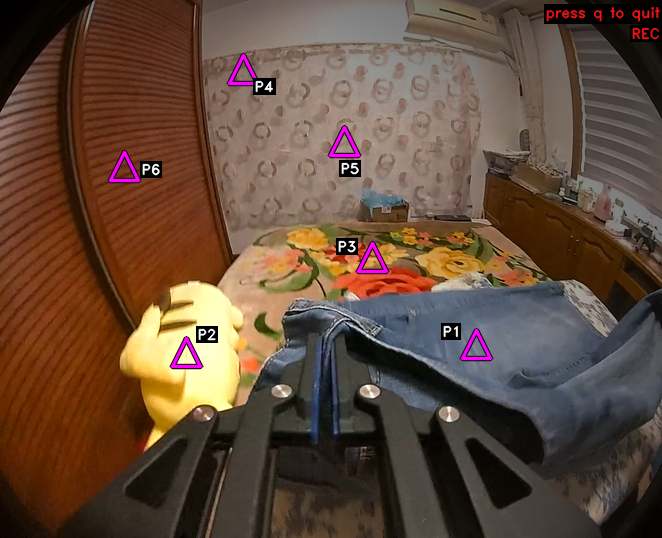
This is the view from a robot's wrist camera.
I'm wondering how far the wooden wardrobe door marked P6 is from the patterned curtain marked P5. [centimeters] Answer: 167 cm
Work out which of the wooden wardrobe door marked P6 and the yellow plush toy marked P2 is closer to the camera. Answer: the yellow plush toy
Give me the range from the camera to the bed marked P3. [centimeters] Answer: 115 cm
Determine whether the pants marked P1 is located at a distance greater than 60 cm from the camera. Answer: nope
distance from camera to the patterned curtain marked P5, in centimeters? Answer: 180 cm
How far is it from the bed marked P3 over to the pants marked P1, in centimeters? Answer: 85 cm
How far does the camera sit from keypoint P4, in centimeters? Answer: 144 cm
